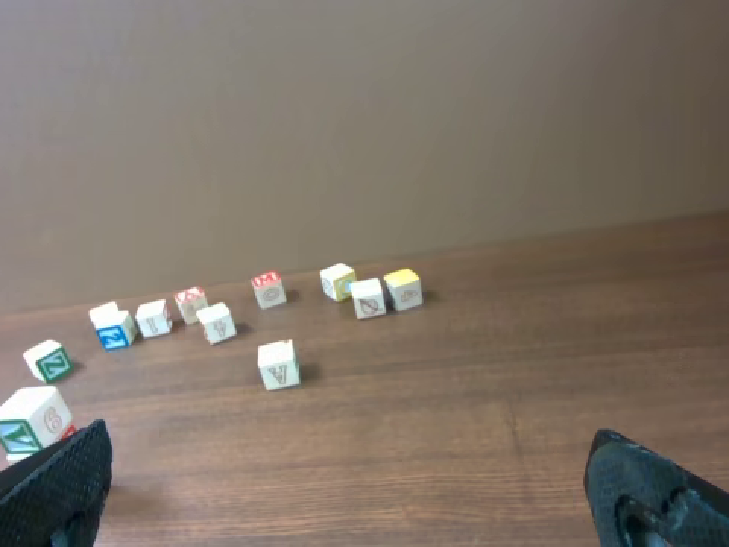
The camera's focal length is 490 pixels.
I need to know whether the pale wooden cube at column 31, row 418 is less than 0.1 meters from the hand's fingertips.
no
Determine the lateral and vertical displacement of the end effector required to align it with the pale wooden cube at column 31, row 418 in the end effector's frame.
0.199 meters left, 0.138 meters down
